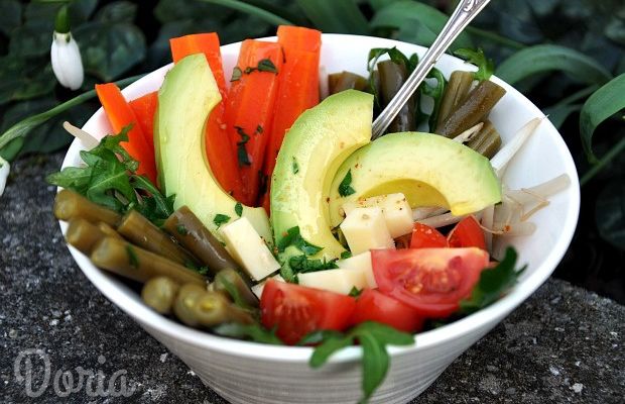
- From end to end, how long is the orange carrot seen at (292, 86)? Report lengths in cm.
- 7.7 cm
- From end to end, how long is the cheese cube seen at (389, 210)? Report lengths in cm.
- 2.6 cm
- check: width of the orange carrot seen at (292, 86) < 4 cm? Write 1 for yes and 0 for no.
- 1
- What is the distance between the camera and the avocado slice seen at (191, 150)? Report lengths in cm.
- 51.0 cm
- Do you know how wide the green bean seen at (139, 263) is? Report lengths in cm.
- 1.1 cm
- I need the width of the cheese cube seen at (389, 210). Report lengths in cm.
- 1.5 cm
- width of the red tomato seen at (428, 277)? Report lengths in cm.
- 2.4 cm
